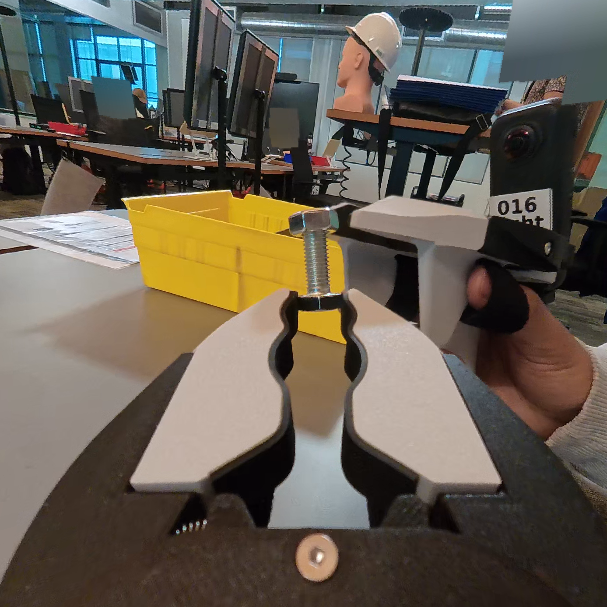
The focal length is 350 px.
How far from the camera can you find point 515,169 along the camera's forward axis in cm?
21.3

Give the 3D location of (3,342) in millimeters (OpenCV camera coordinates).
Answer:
(-250, 34, 311)

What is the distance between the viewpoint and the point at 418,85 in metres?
1.464

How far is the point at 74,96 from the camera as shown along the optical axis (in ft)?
12.256

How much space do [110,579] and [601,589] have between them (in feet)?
0.225

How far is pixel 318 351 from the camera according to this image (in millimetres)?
352

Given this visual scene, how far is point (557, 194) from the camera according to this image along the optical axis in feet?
0.655

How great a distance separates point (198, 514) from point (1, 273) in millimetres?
507

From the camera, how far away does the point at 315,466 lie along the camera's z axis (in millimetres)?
221

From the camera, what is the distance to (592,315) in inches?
108.59

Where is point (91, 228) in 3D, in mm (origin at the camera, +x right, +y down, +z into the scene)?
(-375, -131, 659)

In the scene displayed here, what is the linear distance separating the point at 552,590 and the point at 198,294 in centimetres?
40.4

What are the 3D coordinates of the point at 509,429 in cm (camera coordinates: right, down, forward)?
(4.3, 2.6, 7.0)

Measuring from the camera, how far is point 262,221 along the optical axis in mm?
567

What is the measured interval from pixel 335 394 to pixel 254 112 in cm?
142.6

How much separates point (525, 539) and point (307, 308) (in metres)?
0.095

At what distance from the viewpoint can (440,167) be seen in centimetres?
488.0
